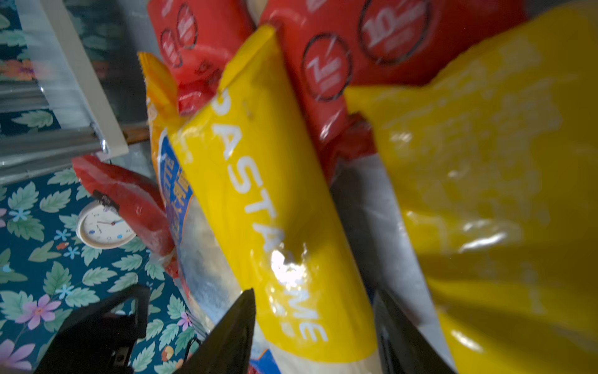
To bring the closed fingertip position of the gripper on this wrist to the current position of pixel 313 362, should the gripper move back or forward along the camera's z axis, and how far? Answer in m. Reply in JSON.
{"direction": "forward", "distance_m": 0.027}

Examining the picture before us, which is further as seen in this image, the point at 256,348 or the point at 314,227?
the point at 256,348

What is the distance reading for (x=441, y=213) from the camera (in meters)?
0.07

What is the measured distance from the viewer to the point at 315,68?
3.08 inches

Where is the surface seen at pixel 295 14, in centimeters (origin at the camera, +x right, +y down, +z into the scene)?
(-0.6, -5.7, 7.6)

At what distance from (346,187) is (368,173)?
17mm

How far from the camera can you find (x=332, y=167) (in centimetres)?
10.2

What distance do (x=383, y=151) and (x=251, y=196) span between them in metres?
0.06

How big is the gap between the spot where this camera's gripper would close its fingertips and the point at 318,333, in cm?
3.0

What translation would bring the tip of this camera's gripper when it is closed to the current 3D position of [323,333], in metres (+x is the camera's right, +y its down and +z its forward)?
(0.006, 0.025, 0.015)

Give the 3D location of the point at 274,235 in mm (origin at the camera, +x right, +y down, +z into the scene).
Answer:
(-18, 24, 99)

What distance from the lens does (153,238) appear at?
26.7 cm

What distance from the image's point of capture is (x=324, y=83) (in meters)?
0.08

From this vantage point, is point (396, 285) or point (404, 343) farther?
point (396, 285)

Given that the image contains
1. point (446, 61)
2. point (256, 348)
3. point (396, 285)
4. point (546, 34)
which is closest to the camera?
point (546, 34)

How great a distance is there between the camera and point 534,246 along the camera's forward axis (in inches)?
2.11

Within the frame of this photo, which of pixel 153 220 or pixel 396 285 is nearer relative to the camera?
pixel 396 285

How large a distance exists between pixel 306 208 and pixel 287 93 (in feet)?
0.15

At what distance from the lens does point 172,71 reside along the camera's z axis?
14.7 centimetres

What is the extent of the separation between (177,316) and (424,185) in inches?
36.68

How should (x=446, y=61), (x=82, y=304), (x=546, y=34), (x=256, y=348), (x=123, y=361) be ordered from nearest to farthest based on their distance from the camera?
(x=546, y=34) < (x=446, y=61) < (x=256, y=348) < (x=123, y=361) < (x=82, y=304)

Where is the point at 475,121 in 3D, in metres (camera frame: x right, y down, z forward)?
(0.039, -0.014, 0.051)

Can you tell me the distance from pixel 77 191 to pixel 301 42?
88.8cm

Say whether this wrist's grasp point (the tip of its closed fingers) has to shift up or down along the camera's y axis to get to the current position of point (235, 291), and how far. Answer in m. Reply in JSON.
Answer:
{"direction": "down", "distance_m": 0.039}

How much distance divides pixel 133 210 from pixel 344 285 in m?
0.28

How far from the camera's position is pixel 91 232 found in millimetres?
519

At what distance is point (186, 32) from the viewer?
4.74 inches
